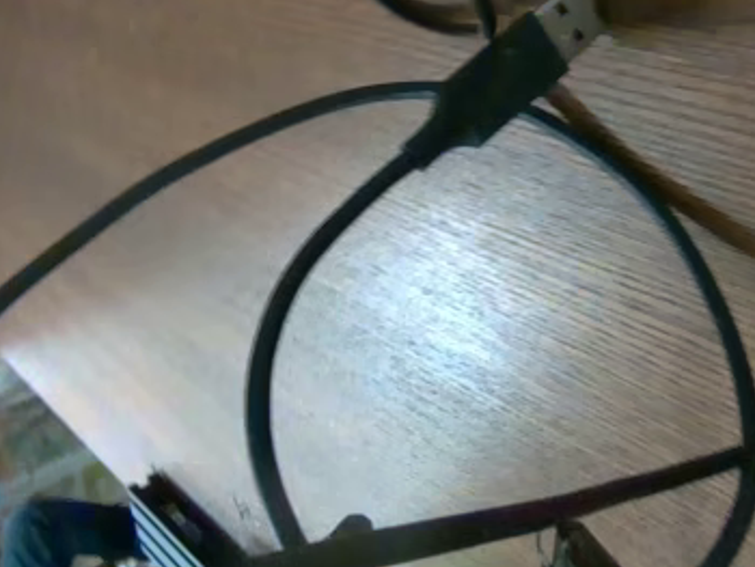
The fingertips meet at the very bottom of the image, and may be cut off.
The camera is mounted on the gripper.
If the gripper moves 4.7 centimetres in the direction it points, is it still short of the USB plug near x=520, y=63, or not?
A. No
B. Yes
B. Yes
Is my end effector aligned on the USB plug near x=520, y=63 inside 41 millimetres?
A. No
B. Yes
A. No
